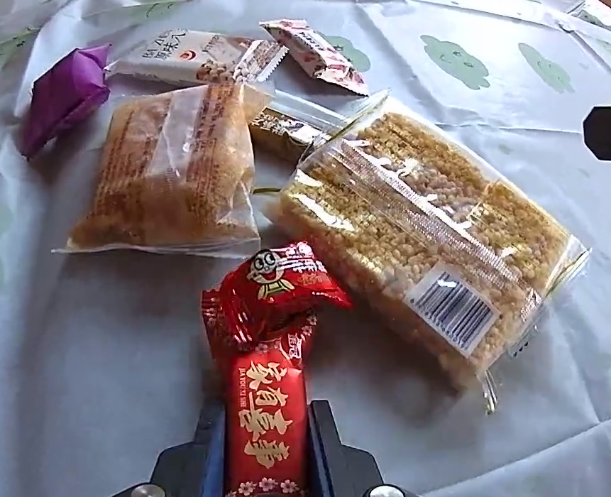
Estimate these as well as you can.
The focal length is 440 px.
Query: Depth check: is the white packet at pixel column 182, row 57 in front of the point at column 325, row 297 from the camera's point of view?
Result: No
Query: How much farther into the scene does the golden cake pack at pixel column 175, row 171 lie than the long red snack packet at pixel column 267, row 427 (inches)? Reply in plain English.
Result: The camera's distance to the golden cake pack at pixel column 175, row 171 is greater than its distance to the long red snack packet at pixel column 267, row 427 by 1.9 inches.
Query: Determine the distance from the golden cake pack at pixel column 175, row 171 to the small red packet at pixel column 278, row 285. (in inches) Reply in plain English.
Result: A string stretched from the golden cake pack at pixel column 175, row 171 to the small red packet at pixel column 278, row 285 would measure 2.3 inches.
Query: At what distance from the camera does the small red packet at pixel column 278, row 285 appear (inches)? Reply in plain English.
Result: The range from the camera to the small red packet at pixel column 278, row 285 is 4.8 inches.
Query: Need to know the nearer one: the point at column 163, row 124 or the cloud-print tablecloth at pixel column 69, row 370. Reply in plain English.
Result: Between the point at column 163, row 124 and the cloud-print tablecloth at pixel column 69, row 370, the lens is nearest to the cloud-print tablecloth at pixel column 69, row 370.
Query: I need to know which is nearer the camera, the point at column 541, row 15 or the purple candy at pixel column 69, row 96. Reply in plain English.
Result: Of the two, the point at column 541, row 15 and the purple candy at pixel column 69, row 96, the one nearest the camera is the purple candy at pixel column 69, row 96.
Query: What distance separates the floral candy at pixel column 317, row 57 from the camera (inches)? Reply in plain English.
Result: The photo places the floral candy at pixel column 317, row 57 at a depth of 8.9 inches.
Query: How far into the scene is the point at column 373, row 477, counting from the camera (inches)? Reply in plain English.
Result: The z-distance from the camera to the point at column 373, row 477 is 3.2 inches.
